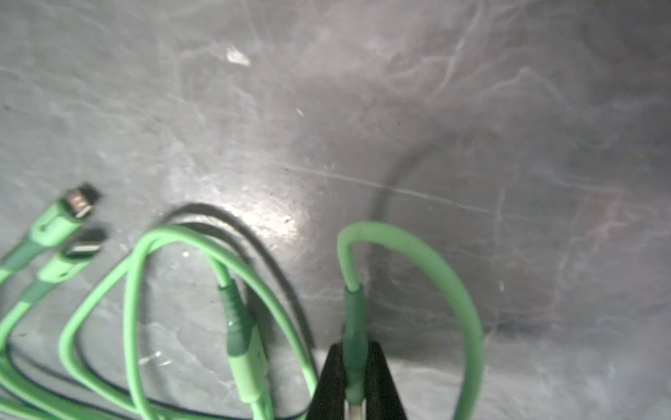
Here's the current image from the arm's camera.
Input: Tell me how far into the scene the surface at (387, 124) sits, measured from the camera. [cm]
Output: Roughly 7.2 cm.
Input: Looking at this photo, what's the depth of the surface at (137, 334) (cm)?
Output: Roughly 11.0 cm.
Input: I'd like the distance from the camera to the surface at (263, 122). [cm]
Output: Roughly 7.6 cm.
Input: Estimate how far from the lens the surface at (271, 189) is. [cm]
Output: Roughly 8.3 cm.
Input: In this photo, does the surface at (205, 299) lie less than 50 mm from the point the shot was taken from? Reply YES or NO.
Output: NO.
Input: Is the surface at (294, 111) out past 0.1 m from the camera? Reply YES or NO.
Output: NO.
